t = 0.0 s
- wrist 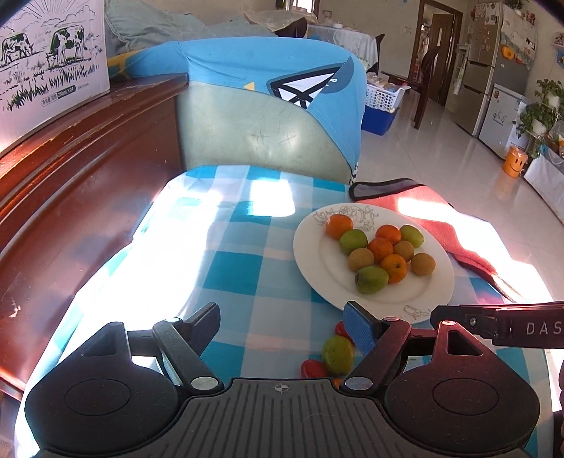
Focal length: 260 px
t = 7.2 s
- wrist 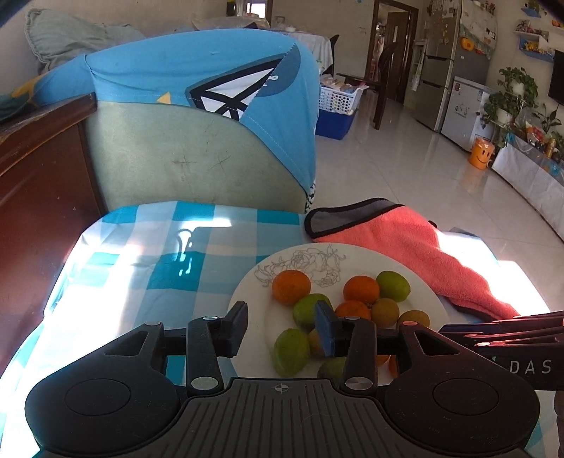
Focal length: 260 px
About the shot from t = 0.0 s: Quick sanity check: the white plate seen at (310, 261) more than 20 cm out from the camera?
yes

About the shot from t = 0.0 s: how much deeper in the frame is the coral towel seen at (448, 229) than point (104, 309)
10.1 cm

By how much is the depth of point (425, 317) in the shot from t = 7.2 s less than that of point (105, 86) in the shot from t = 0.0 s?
4.5 cm

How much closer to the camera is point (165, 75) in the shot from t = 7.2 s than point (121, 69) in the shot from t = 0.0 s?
10.1 cm

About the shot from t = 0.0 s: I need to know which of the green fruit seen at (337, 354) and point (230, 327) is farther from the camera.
point (230, 327)

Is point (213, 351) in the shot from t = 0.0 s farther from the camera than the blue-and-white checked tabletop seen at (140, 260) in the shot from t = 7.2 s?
no

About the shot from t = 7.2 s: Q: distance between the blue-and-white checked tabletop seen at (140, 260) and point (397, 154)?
175.0 cm

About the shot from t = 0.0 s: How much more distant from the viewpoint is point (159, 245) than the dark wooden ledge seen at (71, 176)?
12.5 cm

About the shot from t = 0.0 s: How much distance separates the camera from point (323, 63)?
32.5 cm

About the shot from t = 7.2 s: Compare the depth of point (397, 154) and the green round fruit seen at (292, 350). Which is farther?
point (397, 154)

